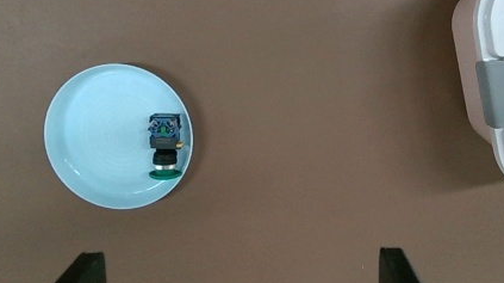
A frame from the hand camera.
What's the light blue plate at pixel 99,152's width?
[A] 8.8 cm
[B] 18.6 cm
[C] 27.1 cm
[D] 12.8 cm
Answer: B
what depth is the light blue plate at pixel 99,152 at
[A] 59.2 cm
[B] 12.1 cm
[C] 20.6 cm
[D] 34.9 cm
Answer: A
